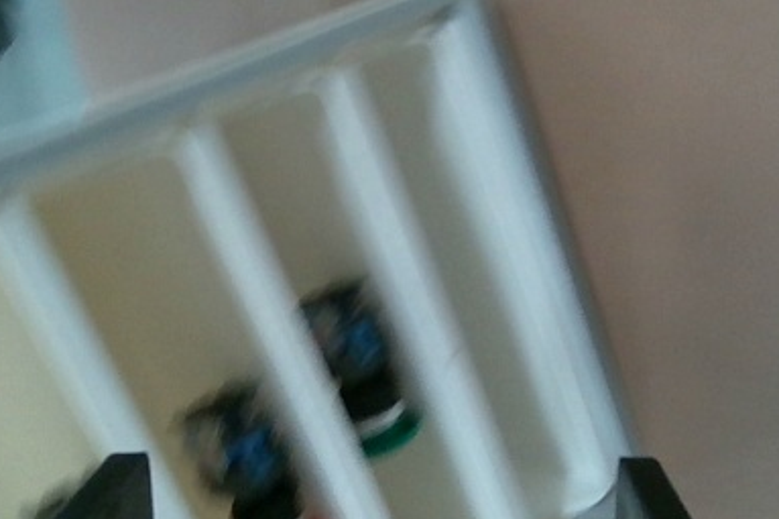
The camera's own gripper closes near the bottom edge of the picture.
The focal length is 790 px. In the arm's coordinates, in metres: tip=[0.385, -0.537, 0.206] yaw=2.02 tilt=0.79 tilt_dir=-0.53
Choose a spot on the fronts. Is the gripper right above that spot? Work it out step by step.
Fronts: at (387, 255)
Going straight down, the gripper lands at: (755, 157)
Error right in the picture ~ -0.118 m
Error up in the picture ~ -0.049 m
Picture right, in the arm's axes = (cos(yaw), sin(yaw)) = (cos(2.02), sin(2.02)) = (-0.434, 0.901)
Picture up, in the arm's axes = (-sin(yaw), cos(yaw)) = (-0.901, -0.434)
Move = error right * picture right + error up * picture up = -0.118 * (-0.434, 0.901) + (-0.049) * (-0.901, -0.434) = (0.095, -0.085) m
New position = tip + move = (0.385, -0.537) + (0.095, -0.085) = (0.480, -0.622) m
Distance to move = sqrt(0.095**2 + (-0.085)**2) = 0.127 m
Lined up (within 0.02 m)? 0.127 >= 0.02, so no
